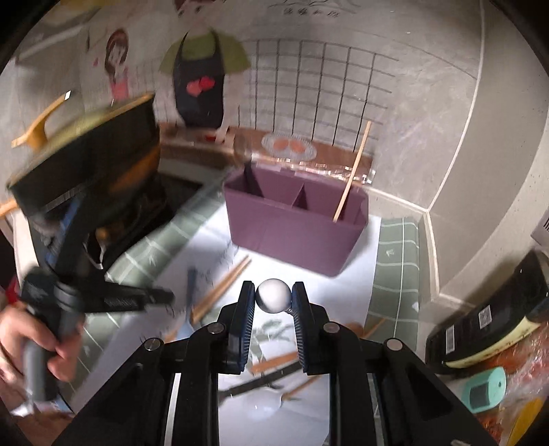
Q1. Check whether the camera can see a purple divided box. True or false?
A1. true

Q2. Say the depth of point 366,309.
A2. 26.8 centimetres

